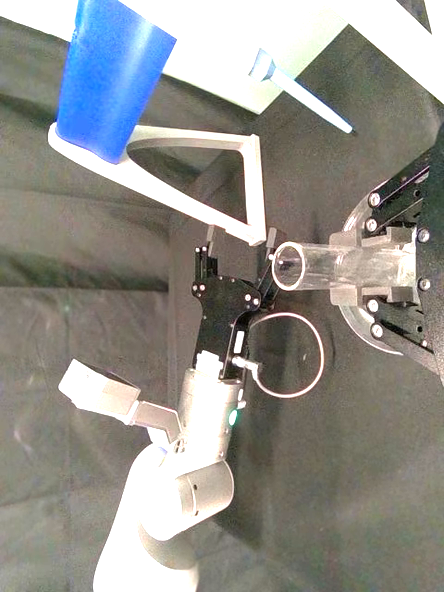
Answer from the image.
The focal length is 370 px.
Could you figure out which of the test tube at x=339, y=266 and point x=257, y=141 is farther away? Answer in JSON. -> {"result": "point x=257, y=141"}
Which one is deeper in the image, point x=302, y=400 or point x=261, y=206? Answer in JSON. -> {"result": "point x=261, y=206"}
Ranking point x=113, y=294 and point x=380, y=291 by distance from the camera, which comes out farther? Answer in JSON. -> {"result": "point x=113, y=294"}
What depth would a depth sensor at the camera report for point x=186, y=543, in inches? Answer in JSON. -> {"result_in": 14.5}
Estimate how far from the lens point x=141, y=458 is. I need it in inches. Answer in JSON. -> {"result_in": 14.9}
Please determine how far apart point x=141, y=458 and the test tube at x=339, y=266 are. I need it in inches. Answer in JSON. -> {"result_in": 12.9}
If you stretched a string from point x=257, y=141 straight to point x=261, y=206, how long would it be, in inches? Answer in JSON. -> {"result_in": 4.1}
